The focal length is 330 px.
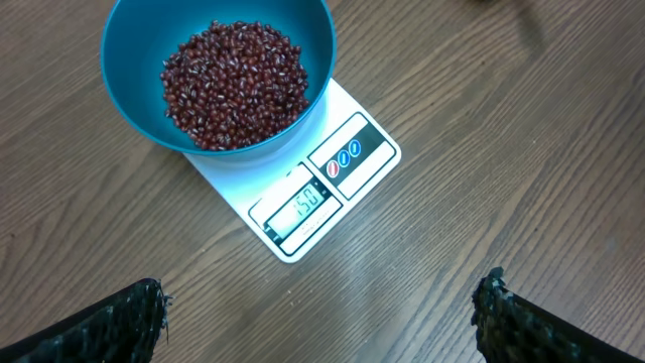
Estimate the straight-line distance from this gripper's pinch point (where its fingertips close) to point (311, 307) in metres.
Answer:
0.214

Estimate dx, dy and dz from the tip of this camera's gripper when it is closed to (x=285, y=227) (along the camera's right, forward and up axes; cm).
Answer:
(-3.3, 19.6, -0.6)

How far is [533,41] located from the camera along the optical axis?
0.360 m

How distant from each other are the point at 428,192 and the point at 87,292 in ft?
1.080

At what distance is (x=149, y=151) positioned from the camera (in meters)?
0.321

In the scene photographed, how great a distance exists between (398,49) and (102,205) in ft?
1.107

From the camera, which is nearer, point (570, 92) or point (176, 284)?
point (176, 284)

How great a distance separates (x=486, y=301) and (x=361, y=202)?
0.738 feet

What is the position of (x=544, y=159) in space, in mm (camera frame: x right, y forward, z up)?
(225, 331, 23)

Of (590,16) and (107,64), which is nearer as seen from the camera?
(107,64)

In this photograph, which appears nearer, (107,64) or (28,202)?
(107,64)

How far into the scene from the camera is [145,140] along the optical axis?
323mm

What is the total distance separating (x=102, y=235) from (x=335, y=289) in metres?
0.222

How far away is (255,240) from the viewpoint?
305mm

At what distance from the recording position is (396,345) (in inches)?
11.41

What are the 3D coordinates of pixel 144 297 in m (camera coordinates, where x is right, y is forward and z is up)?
(-0.047, 0.086, -0.030)

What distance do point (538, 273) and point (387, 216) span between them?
15.2 centimetres

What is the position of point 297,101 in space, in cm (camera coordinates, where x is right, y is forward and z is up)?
(-2.3, 28.6, 7.1)

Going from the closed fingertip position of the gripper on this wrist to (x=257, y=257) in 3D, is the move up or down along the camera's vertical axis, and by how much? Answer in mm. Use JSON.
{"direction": "down", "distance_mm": 35}

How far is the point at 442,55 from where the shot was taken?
0.353 m

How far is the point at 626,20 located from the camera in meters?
0.369

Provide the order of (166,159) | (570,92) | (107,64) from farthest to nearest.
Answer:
(570,92) → (166,159) → (107,64)

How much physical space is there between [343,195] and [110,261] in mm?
222

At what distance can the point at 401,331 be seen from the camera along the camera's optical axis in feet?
0.959

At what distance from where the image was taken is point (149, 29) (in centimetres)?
26.6

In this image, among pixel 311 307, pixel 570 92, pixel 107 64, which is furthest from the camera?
pixel 570 92

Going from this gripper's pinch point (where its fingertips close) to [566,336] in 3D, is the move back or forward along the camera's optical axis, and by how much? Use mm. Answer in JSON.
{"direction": "back", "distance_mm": 31}
